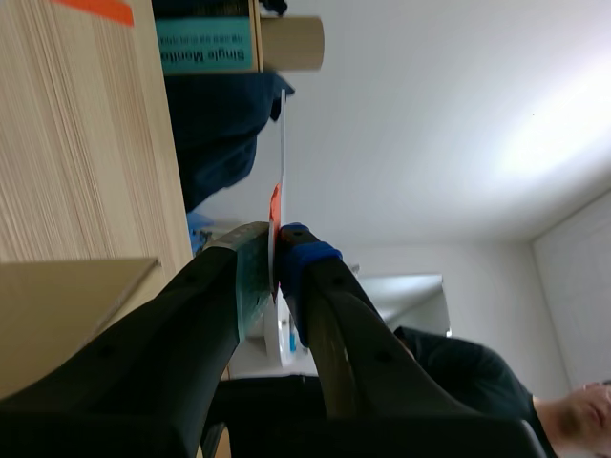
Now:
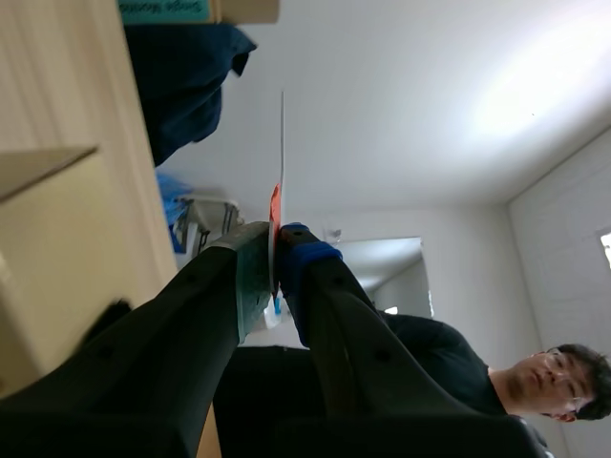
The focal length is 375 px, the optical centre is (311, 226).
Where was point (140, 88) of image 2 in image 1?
[177, 137]
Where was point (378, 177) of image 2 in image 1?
[399, 213]
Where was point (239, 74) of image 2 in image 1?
[274, 121]
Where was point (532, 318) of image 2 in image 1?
[560, 363]
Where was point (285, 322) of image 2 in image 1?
[301, 357]
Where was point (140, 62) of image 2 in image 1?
[179, 111]
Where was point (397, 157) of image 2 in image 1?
[420, 194]
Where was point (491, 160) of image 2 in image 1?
[516, 198]
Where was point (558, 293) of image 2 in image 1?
[590, 338]
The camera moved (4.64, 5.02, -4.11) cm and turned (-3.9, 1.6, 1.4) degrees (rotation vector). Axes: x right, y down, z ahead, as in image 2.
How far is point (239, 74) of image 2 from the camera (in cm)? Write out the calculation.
Match in image 1: (274, 121)
Lens distortion: small
Without the rotation = (274, 121) rotated by (3.9, -1.6, -1.4) degrees = (260, 94)
Parallax in x = 260 - 239 = 21 px
Pixels from centre = 260 - 311 = -51 px
Depth = (focal length · move right - pixels from centre · move ahead) / parallax = (375 · 4.64 - (-51) · (-4.11)) / 21 = (1740 - 209.61) / 21 = 1530.39 / 21 = 72.9 cm
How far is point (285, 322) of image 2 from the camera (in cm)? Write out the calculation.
Match in image 1: (301, 357)
Lens distortion: small
Without the rotation = (301, 357) rotated by (3.9, -1.6, -1.4) degrees = (294, 329)
Parallax in x = 294 - 285 = 9 px, too small to triangulate
Depth ≈ 247.5 cm
